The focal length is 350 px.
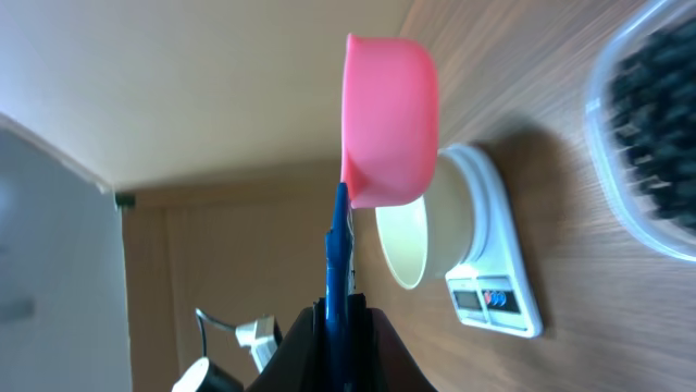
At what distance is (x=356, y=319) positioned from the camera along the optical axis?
3.21 inches

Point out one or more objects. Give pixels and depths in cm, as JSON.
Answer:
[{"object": "white scale", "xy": [495, 285], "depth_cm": 37.6}, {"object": "pink scoop", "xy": [388, 120], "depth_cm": 12.7}, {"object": "empty white bowl", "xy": [414, 236], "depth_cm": 48.3}]

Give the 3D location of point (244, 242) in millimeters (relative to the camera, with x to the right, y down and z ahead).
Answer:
(-321, 151, 1131)

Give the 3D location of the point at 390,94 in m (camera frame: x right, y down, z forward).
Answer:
(0.017, -0.037, 0.128)

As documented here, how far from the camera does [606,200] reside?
259 mm

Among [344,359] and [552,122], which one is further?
[552,122]

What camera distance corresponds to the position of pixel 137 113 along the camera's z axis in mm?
741

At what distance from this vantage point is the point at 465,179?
0.371 meters

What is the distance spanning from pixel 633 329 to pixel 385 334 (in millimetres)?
273

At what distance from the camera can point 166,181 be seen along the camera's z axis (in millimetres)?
1161

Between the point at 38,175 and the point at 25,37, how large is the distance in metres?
2.609

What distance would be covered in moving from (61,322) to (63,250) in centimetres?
48.1

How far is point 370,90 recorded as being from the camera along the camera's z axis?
12.8 centimetres

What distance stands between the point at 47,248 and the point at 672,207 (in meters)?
3.166

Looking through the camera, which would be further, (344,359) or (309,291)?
(309,291)

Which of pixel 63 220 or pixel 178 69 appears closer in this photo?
pixel 178 69

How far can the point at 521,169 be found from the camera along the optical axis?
34.7 cm

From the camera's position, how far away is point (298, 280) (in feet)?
3.698
